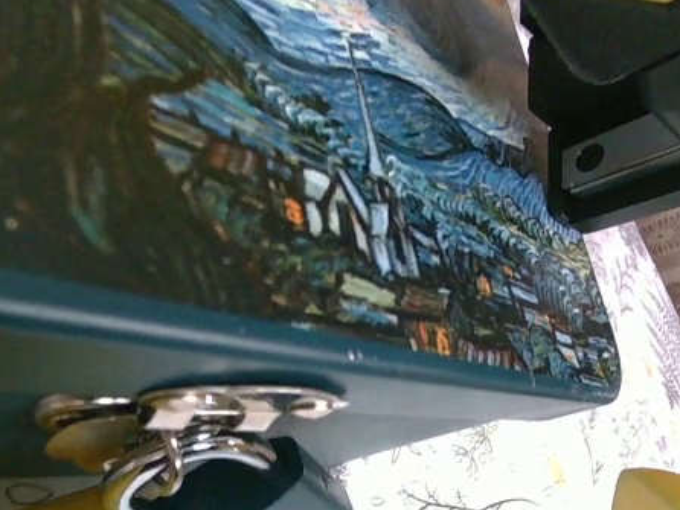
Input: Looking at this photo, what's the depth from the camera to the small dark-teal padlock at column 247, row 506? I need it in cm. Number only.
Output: 8.0
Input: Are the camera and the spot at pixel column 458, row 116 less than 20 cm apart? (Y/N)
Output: Y.
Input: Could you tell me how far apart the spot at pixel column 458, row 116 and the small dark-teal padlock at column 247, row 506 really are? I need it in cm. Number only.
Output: 6.9
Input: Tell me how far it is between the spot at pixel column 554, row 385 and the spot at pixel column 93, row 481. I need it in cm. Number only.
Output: 8.2
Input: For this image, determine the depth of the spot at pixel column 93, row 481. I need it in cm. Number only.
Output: 10.7
